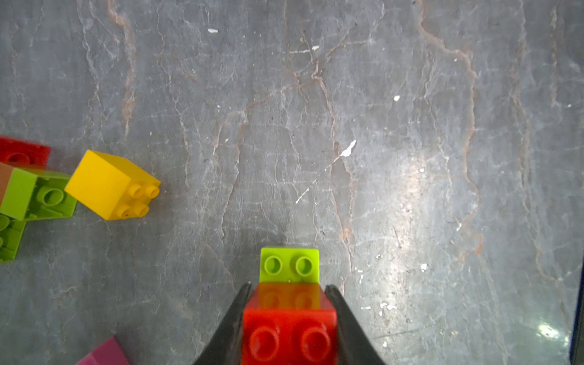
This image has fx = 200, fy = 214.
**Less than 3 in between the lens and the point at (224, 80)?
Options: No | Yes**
No

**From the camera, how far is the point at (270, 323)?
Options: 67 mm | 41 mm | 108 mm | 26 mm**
67 mm

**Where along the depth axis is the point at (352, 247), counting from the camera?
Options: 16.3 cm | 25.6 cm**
16.3 cm

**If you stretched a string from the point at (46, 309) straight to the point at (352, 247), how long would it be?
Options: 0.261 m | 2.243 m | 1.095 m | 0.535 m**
0.261 m

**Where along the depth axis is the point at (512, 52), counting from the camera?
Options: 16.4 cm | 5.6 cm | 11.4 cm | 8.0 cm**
16.4 cm

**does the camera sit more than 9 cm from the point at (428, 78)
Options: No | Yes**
Yes

